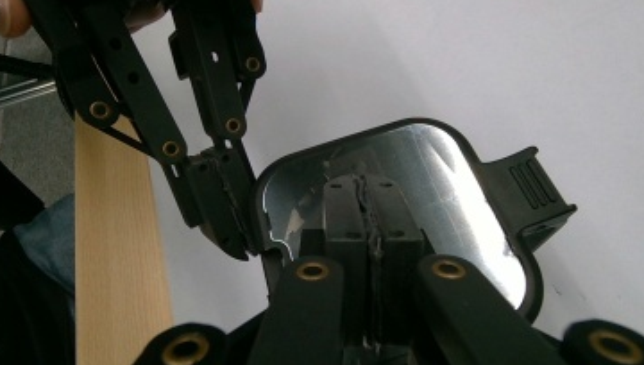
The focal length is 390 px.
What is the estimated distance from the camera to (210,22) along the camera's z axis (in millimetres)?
126

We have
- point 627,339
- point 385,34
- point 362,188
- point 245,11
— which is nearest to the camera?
point 627,339

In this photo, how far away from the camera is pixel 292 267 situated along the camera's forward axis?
7.1cm

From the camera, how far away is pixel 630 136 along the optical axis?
214mm

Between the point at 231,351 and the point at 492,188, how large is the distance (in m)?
0.093

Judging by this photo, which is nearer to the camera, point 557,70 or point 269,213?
point 269,213

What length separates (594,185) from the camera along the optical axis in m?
0.204

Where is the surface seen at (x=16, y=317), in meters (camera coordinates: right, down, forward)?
(-0.204, 0.090, 0.260)

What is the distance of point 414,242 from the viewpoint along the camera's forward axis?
0.075 meters

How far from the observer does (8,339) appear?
0.246 m

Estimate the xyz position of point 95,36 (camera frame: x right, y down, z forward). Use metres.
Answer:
(-0.063, -0.041, 0.108)

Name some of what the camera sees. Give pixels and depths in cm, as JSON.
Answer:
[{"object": "mirrored lid", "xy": [442, 197], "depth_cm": 9.9}]

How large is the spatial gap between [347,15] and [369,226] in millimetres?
238

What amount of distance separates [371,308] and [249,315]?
13.1cm

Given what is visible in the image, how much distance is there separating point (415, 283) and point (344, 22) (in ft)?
0.813

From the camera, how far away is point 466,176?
10.8 cm

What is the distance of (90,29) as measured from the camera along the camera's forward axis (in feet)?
0.353
